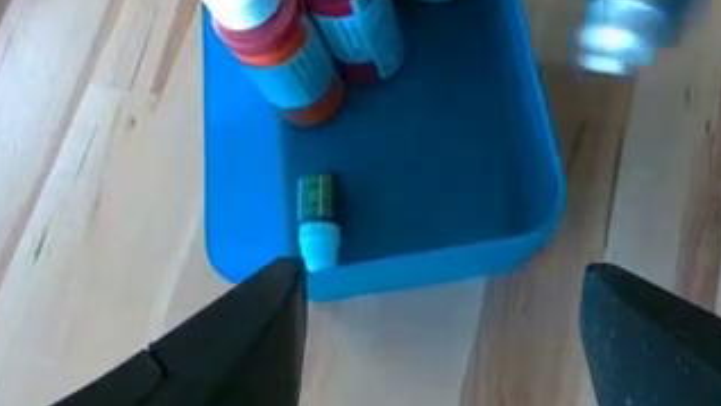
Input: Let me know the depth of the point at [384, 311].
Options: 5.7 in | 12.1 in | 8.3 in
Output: 12.1 in
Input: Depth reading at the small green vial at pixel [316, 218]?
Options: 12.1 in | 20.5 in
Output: 12.1 in
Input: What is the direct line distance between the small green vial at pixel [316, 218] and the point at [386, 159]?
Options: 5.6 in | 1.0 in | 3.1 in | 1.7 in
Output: 1.7 in
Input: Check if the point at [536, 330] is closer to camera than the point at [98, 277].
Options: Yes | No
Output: Yes
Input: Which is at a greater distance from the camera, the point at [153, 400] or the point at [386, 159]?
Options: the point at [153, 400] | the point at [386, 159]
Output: the point at [386, 159]
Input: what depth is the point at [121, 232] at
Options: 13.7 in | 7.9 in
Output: 13.7 in
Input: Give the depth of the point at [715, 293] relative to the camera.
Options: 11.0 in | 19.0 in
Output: 11.0 in
